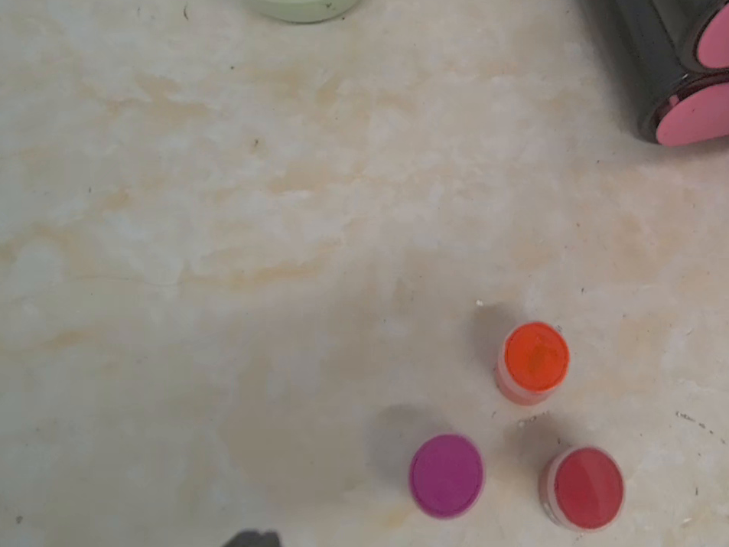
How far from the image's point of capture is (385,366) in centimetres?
26.3

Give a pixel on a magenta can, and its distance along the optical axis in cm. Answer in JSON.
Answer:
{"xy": [444, 475], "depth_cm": 21.4}

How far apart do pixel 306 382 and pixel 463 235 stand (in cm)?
10.6

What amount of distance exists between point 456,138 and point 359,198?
6.7 cm

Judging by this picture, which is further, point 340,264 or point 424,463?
point 340,264

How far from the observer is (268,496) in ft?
0.823

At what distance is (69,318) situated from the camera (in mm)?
291

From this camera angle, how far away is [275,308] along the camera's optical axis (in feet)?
0.917

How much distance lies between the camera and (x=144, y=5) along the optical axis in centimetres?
35.7

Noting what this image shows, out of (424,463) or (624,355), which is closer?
(424,463)

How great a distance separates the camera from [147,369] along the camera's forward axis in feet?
0.913

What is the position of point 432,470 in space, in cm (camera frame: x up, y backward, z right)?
(-7.6, -21.5, 3.0)

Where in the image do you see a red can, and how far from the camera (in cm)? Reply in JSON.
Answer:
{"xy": [581, 486], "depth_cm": 20.2}

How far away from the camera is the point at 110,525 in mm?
257

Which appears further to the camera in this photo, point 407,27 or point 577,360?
point 407,27

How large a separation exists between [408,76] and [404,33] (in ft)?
0.108

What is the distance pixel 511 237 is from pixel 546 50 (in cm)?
13.1

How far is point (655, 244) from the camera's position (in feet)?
0.862

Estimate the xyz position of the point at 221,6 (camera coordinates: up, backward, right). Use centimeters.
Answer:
(15.8, -35.1, -8.5)

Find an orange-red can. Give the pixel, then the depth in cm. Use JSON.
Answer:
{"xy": [535, 362], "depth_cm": 22.3}
